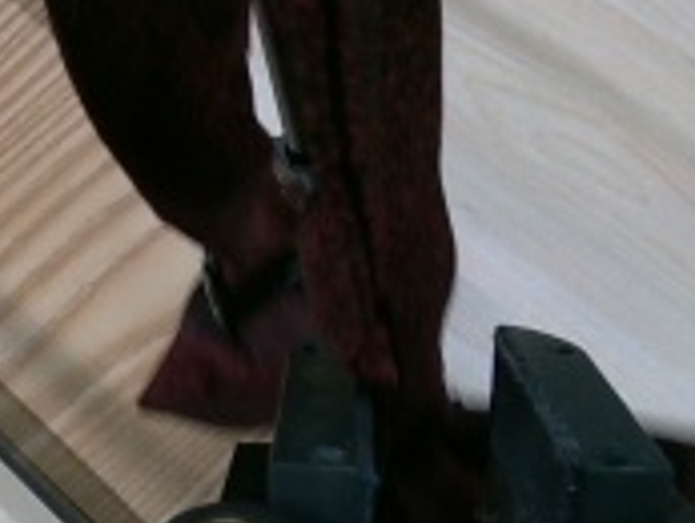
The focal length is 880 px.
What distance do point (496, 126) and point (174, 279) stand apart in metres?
0.102

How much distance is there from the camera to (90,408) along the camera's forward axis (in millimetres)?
218

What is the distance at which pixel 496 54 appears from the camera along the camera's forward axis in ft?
0.876

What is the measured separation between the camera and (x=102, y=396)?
22.0 centimetres

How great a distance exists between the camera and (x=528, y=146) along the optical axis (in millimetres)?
254

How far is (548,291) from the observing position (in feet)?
0.773

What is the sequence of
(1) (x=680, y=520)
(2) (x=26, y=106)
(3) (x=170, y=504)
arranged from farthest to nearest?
(2) (x=26, y=106) → (3) (x=170, y=504) → (1) (x=680, y=520)

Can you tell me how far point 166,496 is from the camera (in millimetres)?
209

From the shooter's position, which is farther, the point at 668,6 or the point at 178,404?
the point at 668,6

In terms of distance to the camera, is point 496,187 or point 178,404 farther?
point 496,187

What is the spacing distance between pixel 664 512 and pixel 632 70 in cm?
21.2

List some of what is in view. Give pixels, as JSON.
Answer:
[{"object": "bow tie", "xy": [367, 166]}]

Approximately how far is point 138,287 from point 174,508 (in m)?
0.059

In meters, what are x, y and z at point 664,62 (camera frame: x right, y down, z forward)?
(0.094, -0.058, 0.264)

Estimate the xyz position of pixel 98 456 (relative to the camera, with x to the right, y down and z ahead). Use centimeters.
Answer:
(-6.2, 4.8, 21.3)

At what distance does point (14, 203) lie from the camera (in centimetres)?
24.2

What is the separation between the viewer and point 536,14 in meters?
0.272

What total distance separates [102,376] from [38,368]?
1.7cm
